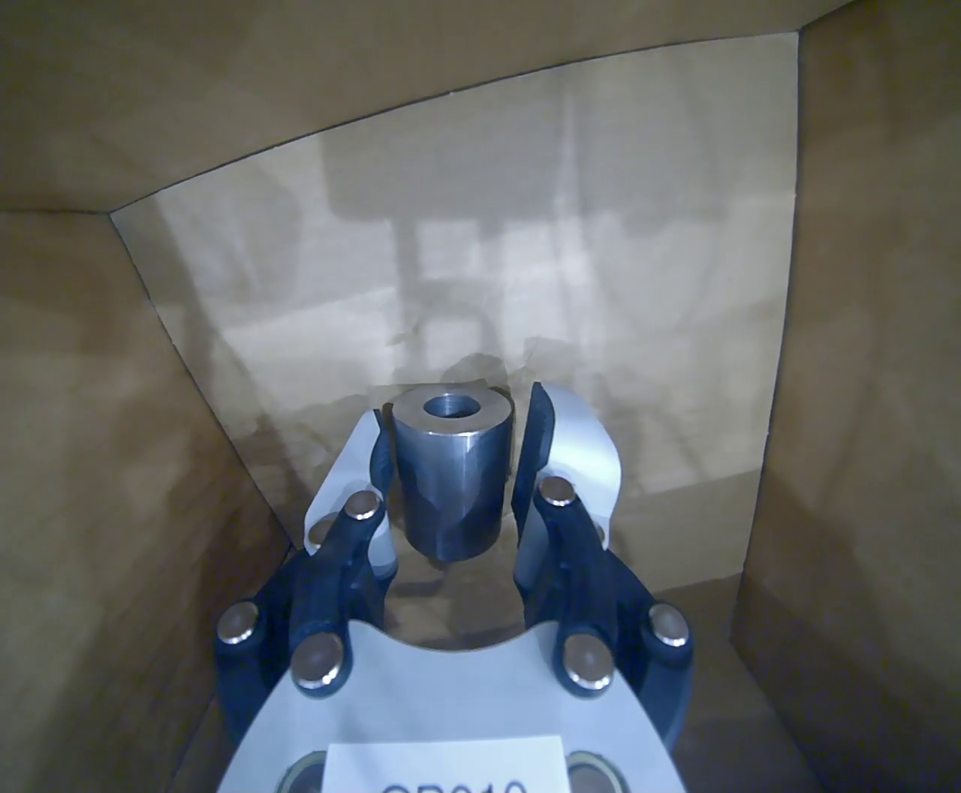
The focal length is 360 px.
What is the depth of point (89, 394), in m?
0.10
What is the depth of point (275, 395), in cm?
14.1
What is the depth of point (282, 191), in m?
0.11
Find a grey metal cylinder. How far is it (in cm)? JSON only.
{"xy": [450, 480], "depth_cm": 10.7}
